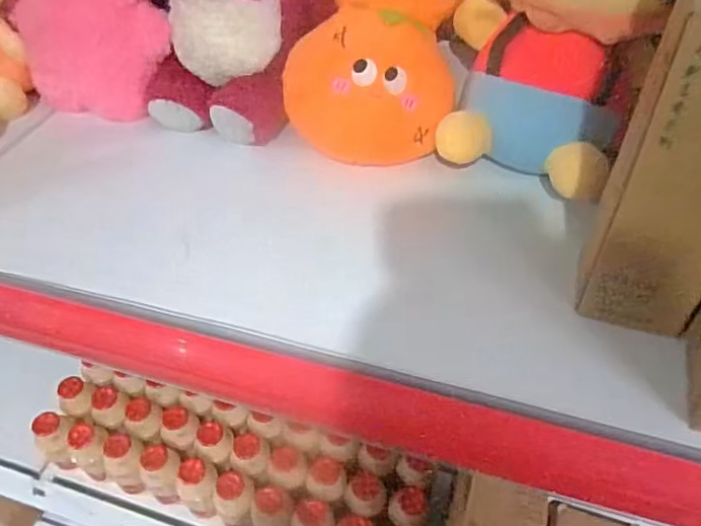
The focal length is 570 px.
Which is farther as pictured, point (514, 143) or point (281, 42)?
point (281, 42)

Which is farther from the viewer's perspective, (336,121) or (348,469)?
(348,469)

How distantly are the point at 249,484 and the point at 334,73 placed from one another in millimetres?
424

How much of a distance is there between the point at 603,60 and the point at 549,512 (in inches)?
13.74

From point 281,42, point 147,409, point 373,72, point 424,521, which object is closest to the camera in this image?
point 373,72

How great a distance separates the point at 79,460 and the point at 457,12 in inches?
24.55

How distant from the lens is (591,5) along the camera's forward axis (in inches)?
16.52

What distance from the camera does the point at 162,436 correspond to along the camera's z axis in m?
0.66

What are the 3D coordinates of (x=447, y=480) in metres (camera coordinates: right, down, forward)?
(0.102, 0.230, 0.598)

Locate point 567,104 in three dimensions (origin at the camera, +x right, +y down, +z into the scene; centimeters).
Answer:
(16.7, -12.2, 44.6)

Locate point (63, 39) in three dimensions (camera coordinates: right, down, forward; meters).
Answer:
(-0.266, -0.207, 0.533)

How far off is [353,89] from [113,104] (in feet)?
0.84

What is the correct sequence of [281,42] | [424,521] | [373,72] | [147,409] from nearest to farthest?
[373,72], [281,42], [424,521], [147,409]

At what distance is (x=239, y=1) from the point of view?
0.49m

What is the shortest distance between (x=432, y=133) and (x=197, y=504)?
0.48 meters

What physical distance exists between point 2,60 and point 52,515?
1088 millimetres

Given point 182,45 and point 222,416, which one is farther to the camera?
point 222,416

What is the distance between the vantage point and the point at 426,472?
0.61 metres

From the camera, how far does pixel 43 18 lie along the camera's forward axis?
0.53 m

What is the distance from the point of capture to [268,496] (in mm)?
595

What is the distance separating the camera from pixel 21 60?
582 mm

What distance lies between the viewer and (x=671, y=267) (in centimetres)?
34.3

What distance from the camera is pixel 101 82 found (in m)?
0.56
